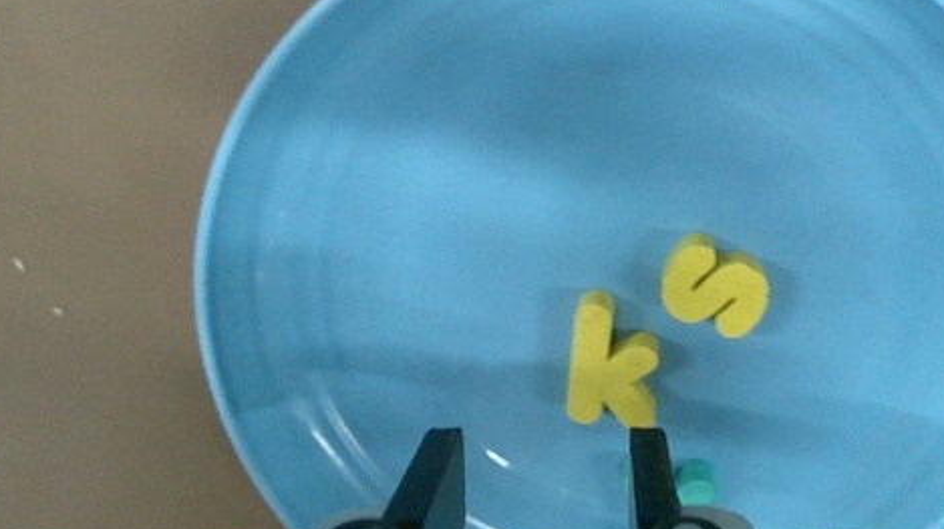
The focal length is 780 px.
**Question:** Sideways adjustment for the blue plate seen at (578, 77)? Reply in plain English.
**Answer:** Probably 0.3 in right.

